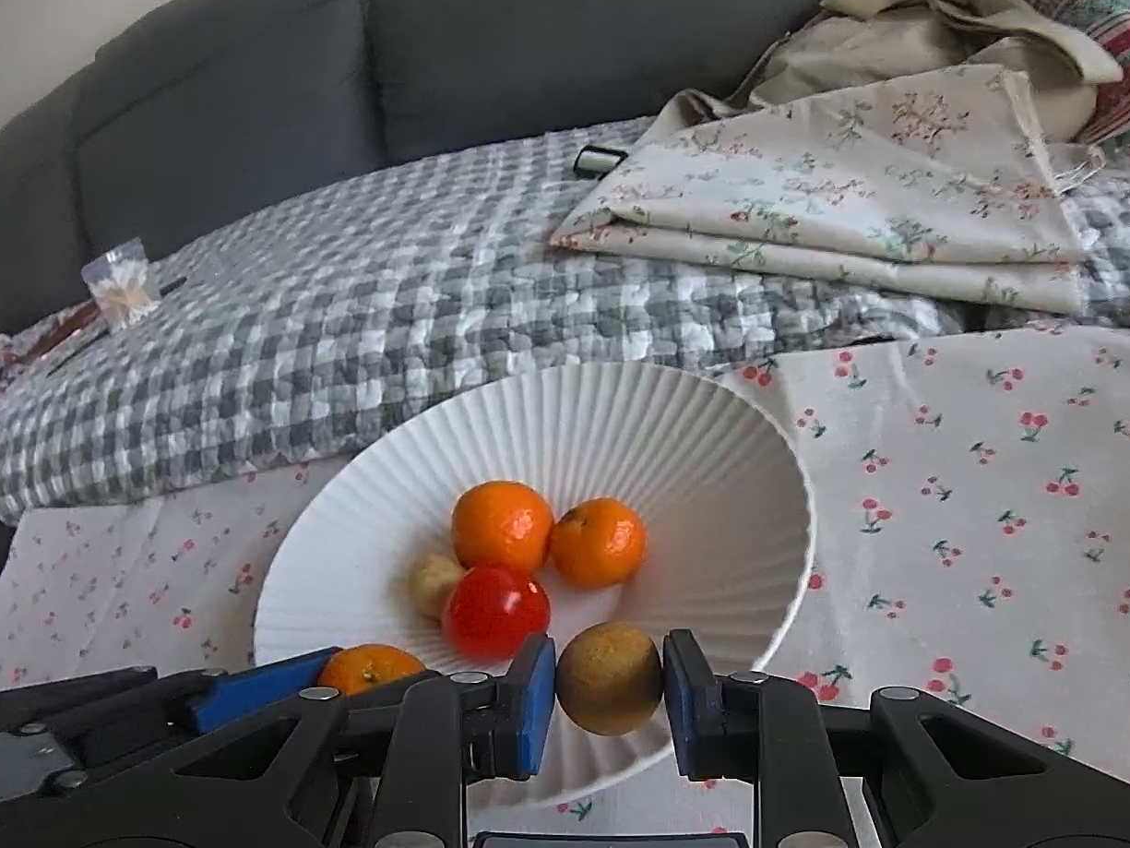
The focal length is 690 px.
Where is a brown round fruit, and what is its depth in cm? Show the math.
Location: (609, 674)
Edges: (609, 623), (609, 735)
Span in the image = 735 - 623 = 112 px
True span: about 2.2 cm
Depth = focal length * true span / span in the image = 690 * 2.2 / 112 = 13.6 cm
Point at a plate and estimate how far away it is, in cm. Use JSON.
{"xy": [716, 483], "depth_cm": 26.1}
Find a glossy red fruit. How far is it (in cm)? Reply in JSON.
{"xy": [496, 608], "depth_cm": 23.2}
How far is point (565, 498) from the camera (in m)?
0.299
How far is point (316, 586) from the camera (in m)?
0.263
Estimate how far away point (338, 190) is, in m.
0.723
